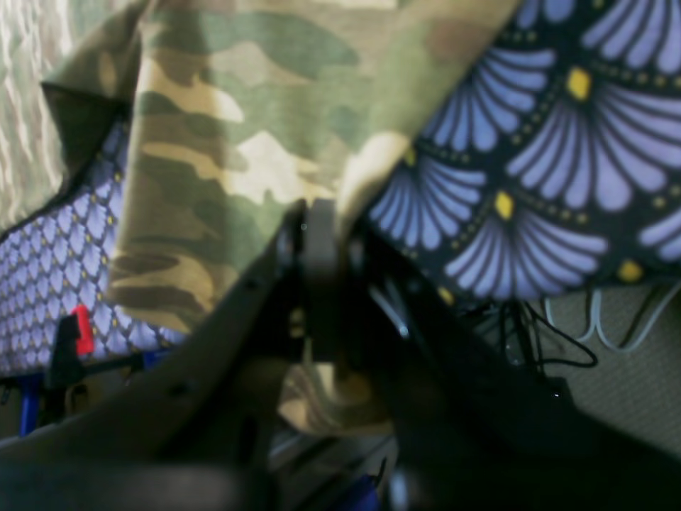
Q1. Report the depth value at pixel (48, 221). Answer in a sentence.
A1. The depth is 32.2 cm.

Q2. Is it more than 7 cm from the camera to pixel (494, 143)?
A2. Yes.

Q3. Report the depth value at the cloth seen at (591, 134). Tell me briefly.
A3. Maybe 8.6 cm.

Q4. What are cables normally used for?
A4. They normally carry electrical power or data between devices.

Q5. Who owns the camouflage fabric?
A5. The photo can't show who owns it.

Q6. Looking at this photo, what's the depth of pixel (46, 241)? Tell me briefly.
A6. Somewhere near 33.5 cm.

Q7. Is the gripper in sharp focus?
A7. No, the dark gripper in the foreground is blurry.

